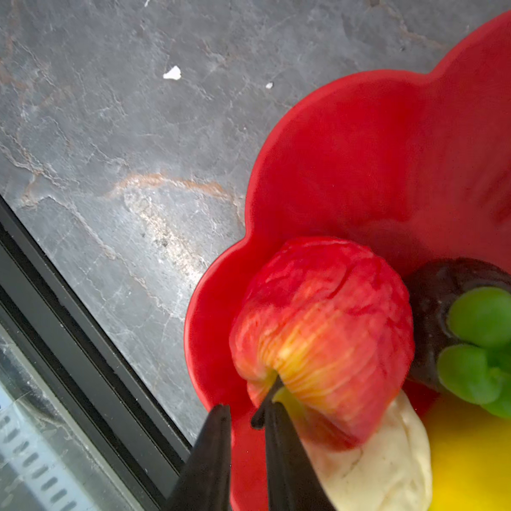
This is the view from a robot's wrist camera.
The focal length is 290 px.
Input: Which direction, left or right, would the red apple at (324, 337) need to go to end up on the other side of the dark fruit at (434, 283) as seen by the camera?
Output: right
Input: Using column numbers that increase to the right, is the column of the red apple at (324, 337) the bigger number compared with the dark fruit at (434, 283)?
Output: no
